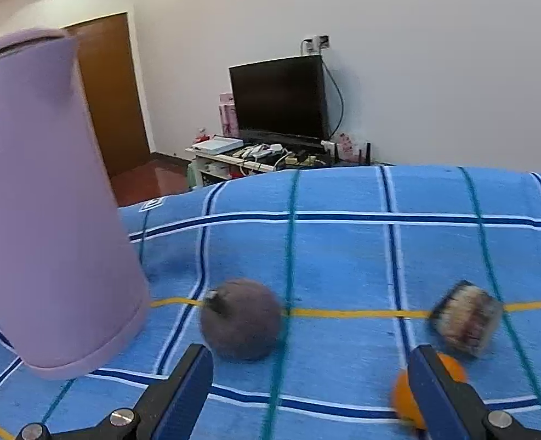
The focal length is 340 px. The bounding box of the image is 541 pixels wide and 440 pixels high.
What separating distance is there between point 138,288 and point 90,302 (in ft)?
0.172

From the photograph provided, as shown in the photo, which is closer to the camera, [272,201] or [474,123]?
[272,201]

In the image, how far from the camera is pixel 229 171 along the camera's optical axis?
2.129 metres

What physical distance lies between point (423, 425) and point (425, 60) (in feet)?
4.759

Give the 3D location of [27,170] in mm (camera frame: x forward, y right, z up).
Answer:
(158, -142, 33)

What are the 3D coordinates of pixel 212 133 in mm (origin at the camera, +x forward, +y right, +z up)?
(2860, -514, 757)

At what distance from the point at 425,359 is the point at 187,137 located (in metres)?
3.459

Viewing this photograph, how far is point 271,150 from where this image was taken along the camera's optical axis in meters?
1.856

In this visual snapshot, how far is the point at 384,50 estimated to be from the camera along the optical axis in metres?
1.343

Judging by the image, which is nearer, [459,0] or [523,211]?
[523,211]

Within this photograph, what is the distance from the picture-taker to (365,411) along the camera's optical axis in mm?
149

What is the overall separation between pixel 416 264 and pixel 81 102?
0.268 m

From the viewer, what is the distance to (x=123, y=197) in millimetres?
3214

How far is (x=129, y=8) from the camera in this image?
11.377ft

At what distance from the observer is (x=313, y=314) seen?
0.226 meters

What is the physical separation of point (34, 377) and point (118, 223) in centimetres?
14.1

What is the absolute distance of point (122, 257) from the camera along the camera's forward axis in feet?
0.774

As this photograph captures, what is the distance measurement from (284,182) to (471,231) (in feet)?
0.543

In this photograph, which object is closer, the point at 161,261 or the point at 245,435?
the point at 245,435

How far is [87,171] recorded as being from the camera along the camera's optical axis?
203 mm

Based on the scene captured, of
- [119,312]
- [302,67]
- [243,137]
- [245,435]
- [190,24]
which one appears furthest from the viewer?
[190,24]

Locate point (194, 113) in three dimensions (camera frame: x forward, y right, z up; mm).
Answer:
(3013, -719, 1001)

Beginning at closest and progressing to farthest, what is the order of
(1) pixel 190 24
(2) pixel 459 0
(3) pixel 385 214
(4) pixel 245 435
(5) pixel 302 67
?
(4) pixel 245 435 < (3) pixel 385 214 < (2) pixel 459 0 < (5) pixel 302 67 < (1) pixel 190 24
